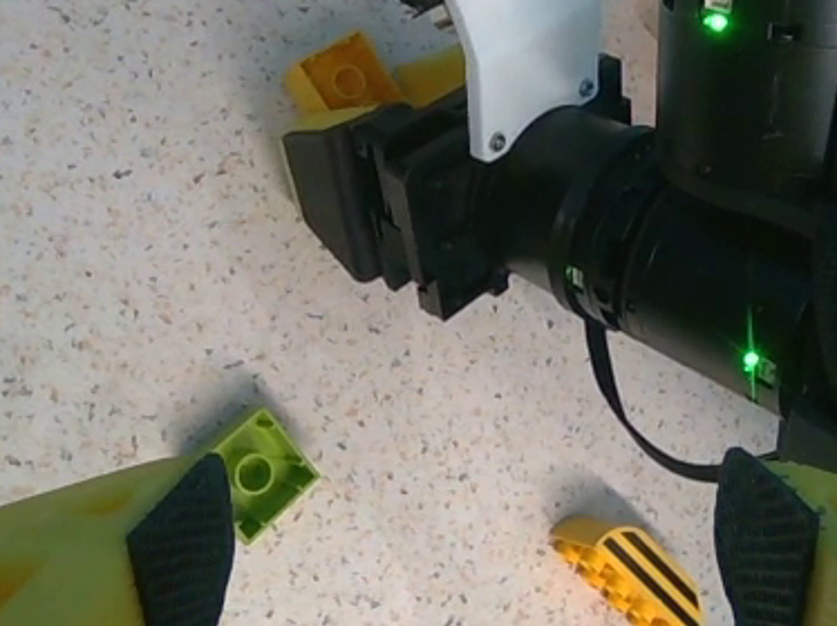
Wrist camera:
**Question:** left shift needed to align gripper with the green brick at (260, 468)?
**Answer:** Yes.

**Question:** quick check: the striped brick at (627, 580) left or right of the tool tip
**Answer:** Right.

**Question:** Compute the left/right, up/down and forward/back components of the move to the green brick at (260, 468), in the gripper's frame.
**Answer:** Left: 72 millimetres, down: 141 millimetres, forward: 145 millimetres.

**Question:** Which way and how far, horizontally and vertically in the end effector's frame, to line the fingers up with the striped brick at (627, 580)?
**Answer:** Right: 58 millimetres, down: 214 millimetres.

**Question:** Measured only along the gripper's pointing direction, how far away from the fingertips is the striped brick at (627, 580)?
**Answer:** 162 millimetres.

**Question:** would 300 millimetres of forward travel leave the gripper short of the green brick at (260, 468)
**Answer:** No.

